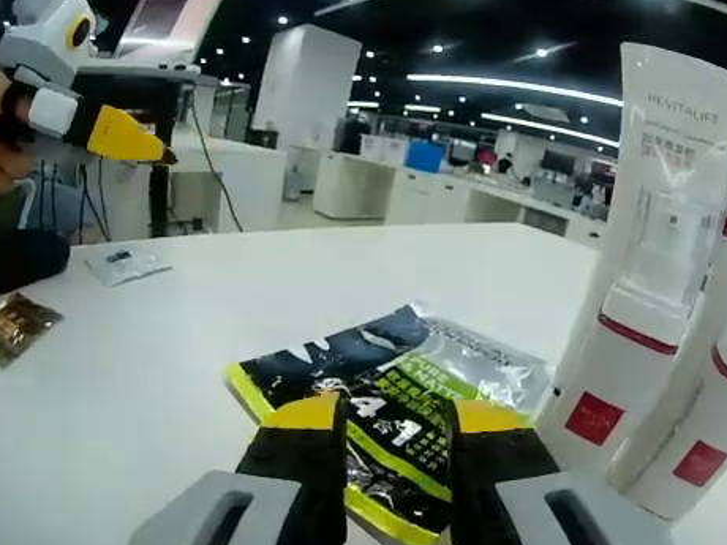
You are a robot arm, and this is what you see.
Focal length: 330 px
Input: What distance separates the surface at (196, 337) from the camera? Roughly is fine. Reply in plain English.
Output: The surface at (196, 337) lies at roughly 185 mm from the camera.
Input: What's the front-to-back distance from the surface at (444, 373) to the surface at (610, 32), relative to the camera? Roughly is fine. Reply in plain English.
Output: In this image, the surface at (610, 32) is behind the surface at (444, 373) by roughly 1714 mm.
Input: is the surface at (220, 256) behind the surface at (479, 251) depth-wise
Output: No
Input: Camera-to-surface at (214, 2) range? Roughly is fine. Reply in plain English.
Output: The surface at (214, 2) has a depth from the camera of 309 mm.
Input: distance from the surface at (196, 337) to the surface at (370, 285)? Roughly is fine. Reply in plain English.
Output: The surface at (196, 337) and the surface at (370, 285) are 167 mm apart.
